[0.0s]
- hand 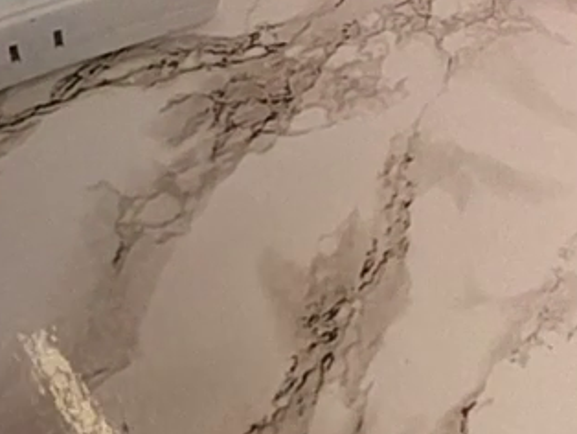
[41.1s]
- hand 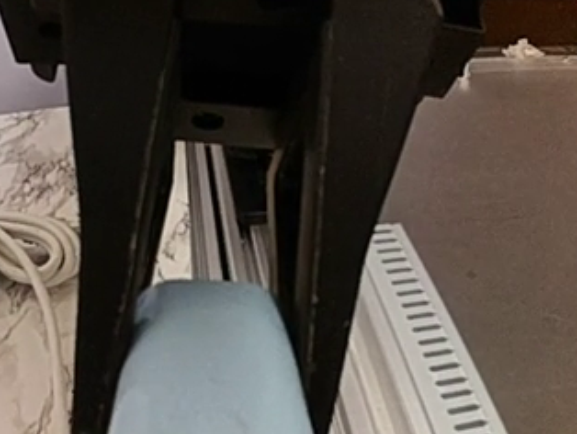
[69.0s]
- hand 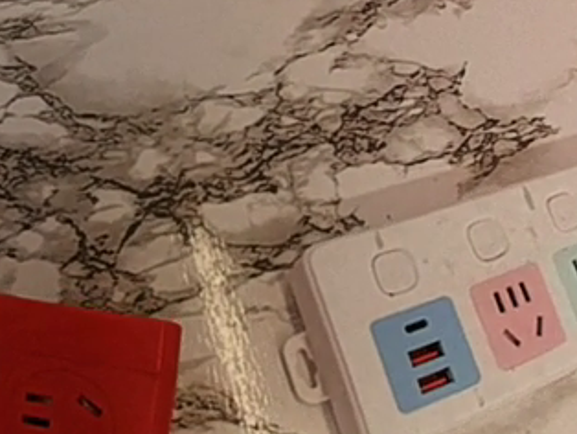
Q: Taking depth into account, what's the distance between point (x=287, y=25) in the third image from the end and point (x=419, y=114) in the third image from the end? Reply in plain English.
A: Best guess: 5.3 cm.
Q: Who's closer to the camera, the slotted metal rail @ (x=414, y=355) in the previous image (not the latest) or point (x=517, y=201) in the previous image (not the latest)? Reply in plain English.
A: The nearer one is the slotted metal rail @ (x=414, y=355) in the previous image (not the latest).
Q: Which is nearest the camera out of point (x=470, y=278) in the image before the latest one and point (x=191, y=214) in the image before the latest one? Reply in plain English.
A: Point (x=470, y=278) in the image before the latest one, I think.
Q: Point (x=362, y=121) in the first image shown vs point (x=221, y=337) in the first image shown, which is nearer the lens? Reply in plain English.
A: Point (x=221, y=337) in the first image shown is nearer.
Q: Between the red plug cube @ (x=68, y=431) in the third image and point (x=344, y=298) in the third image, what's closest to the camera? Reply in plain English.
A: The red plug cube @ (x=68, y=431) in the third image is nearer.
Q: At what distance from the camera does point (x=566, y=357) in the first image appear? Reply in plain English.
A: Approximately 17.4 cm.
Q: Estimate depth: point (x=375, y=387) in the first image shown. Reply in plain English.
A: It's about 15.7 cm away.
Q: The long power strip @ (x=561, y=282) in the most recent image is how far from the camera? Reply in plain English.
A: That's 23.1 cm.
